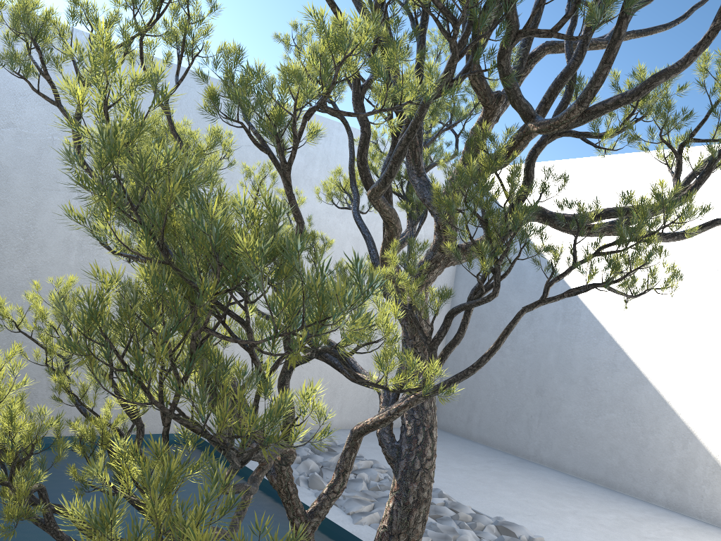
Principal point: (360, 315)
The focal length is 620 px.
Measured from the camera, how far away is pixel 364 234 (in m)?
2.58

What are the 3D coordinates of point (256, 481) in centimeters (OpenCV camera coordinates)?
(-23, 36, 136)

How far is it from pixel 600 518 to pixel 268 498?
224 centimetres

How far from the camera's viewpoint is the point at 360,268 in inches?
26.6

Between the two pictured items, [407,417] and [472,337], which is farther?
[472,337]

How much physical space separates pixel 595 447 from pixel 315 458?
2.35 meters

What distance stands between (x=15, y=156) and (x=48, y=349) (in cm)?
262

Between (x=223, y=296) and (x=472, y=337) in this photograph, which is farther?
(x=472, y=337)

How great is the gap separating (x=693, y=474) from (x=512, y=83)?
404cm

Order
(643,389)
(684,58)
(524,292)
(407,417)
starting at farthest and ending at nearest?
(524,292)
(643,389)
(407,417)
(684,58)

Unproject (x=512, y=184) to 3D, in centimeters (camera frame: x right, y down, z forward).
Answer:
(42, -36, 172)

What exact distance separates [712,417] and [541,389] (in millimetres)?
1449

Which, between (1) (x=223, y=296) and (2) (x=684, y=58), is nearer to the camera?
(1) (x=223, y=296)

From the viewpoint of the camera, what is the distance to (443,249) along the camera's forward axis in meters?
2.23

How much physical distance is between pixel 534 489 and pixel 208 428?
433cm

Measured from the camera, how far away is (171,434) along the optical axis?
191 inches

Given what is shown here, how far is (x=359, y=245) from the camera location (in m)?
5.77

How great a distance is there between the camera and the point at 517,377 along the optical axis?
585cm

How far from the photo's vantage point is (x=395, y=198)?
235 inches

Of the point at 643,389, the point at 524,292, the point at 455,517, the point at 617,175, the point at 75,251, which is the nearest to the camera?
the point at 455,517

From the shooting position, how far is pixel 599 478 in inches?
202

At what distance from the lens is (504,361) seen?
598 cm

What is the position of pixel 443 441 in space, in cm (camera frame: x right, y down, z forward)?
(80, 120, 598)
